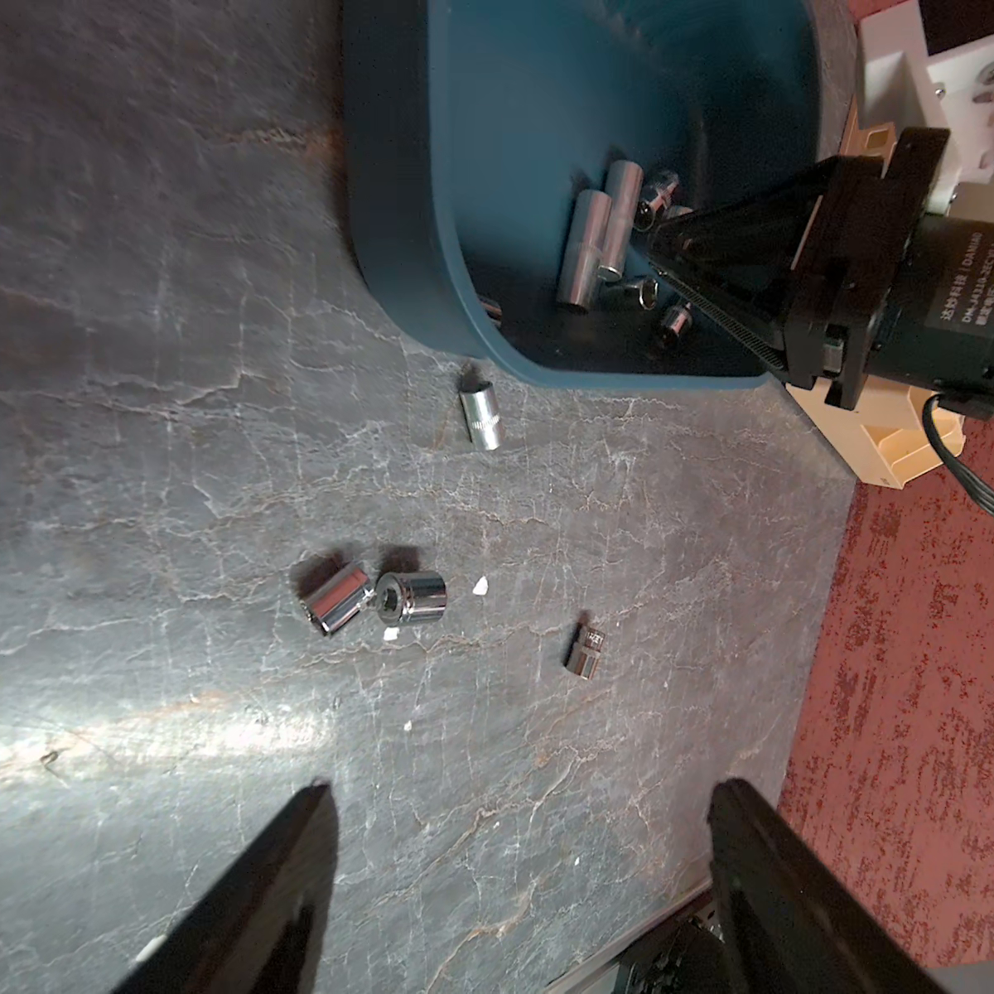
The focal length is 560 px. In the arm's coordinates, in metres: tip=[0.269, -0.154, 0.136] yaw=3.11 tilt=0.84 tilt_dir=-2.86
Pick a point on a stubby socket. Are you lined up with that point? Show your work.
Stubby socket: at (335, 595)
Going straight down, the gripper lands at: (237, 594)
Error right in the image ~ 0.026 m
Error up in the image ~ -0.005 m
Image right, in the arm's axes = (cos(yaw), sin(yaw)) = (cos(3.11), sin(3.11)) = (-1.000, 0.032)
Image up, in the arm's axes = (-sin(yaw), cos(yaw)) = (-0.032, -1.000)
Move = error right * image right + error up * image up = 0.026 * (-1.000, 0.032) + (-0.005) * (-0.032, -1.000) = (-0.026, 0.006) m
Goal = tip + move = (0.269, -0.154) + (-0.026, 0.006) = (0.243, -0.148) m
Length of the move = sqrt((-0.026)**2 + 0.006**2) = 0.027 m
Lined up (within 0.02 m)? 0.027 >= 0.02, so no
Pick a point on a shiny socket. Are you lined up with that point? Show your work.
Shiny socket: at (480, 419)
Going straight down, the gripper lands at: (237, 594)
Error right in the image ~ 0.095 m
Error up in the image ~ 0.045 m
Image right, in the arm's axes = (cos(yaw), sin(yaw)) = (cos(3.11), sin(3.11)) = (-1.000, 0.032)
Image up, in the arm's axes = (-sin(yaw), cos(yaw)) = (-0.032, -1.000)
Move = error right * image right + error up * image up = 0.095 * (-1.000, 0.032) + 0.045 * (-0.032, -1.000) = (-0.096, -0.042) m
Goal = tip + move = (0.269, -0.154) + (-0.096, -0.042) = (0.173, -0.196) m
Length of the move = sqrt((-0.096)**2 + (-0.042)**2) = 0.105 m
Lined up (within 0.02 m)? 0.105 >= 0.02, so no
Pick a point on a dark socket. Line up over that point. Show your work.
Dark socket: at (585, 651)
Going straight down, the gripper lands at: (237, 594)
Error right in the image ~ 0.169 m
Error up in the image ~ -0.081 m
Image right, in the arm's axes = (cos(yaw), sin(yaw)) = (cos(3.11), sin(3.11)) = (-1.000, 0.032)
Image up, in the arm's axes = (-sin(yaw), cos(yaw)) = (-0.032, -1.000)
Move = error right * image right + error up * image up = 0.169 * (-1.000, 0.032) + (-0.081) * (-0.032, -1.000) = (-0.166, 0.086) m
Goal = tip + move = (0.269, -0.154) + (-0.166, 0.086) = (0.103, -0.068) m
Length of the move = sqrt((-0.166)**2 + 0.086**2) = 0.187 m
Lined up before moving (within 0.02 m)? 0.187 >= 0.02, so no
